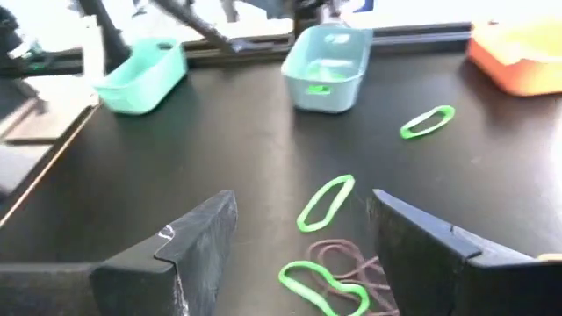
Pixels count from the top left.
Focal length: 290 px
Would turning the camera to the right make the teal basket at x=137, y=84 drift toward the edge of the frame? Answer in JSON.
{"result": "yes"}

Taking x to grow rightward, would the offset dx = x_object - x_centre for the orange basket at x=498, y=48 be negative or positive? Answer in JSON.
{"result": "positive"}

